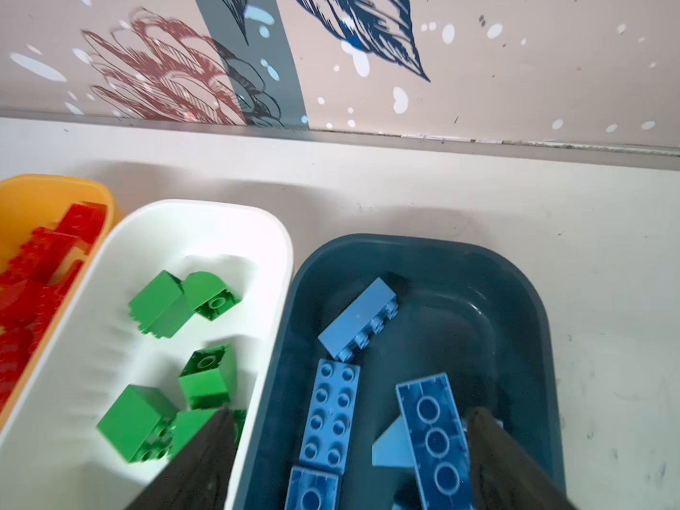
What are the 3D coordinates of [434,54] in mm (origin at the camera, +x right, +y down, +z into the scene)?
(91, -178, 294)

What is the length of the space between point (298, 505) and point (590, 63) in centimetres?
39.5

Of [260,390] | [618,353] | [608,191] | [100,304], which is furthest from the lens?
[608,191]

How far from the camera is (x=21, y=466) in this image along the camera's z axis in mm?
225

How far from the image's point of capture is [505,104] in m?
0.317

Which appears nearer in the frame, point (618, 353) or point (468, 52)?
point (618, 353)

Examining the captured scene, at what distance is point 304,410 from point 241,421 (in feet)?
0.165

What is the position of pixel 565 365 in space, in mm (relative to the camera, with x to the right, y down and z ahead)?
(168, 76, 237)

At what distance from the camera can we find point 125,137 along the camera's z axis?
0.416 metres

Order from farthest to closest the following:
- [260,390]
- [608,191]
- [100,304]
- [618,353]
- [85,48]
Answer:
[85,48] > [608,191] > [100,304] > [618,353] > [260,390]

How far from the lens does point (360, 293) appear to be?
27.5cm

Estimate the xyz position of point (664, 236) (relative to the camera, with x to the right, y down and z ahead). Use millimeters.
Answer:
(274, -15, 261)

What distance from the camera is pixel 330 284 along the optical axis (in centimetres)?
26.1

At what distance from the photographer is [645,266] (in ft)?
0.834

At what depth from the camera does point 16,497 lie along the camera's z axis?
221mm

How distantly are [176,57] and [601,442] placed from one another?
51.4 cm

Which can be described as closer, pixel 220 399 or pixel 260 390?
pixel 260 390

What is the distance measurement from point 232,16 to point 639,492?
478mm

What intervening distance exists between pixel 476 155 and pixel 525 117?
0.064 m

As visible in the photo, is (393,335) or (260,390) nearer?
(260,390)

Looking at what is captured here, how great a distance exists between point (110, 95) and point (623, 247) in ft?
2.010

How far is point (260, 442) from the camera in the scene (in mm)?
191

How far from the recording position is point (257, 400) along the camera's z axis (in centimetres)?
19.9
